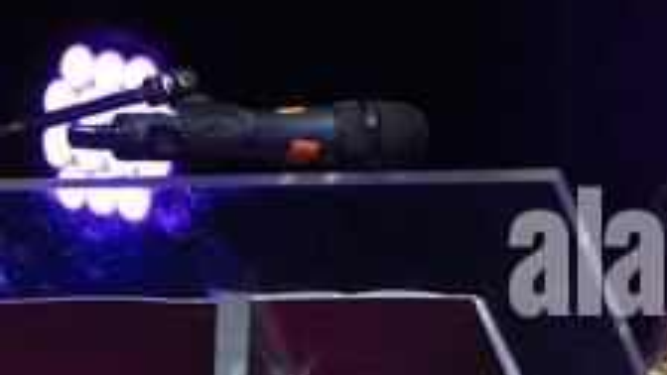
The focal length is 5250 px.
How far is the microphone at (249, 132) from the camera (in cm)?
410.9
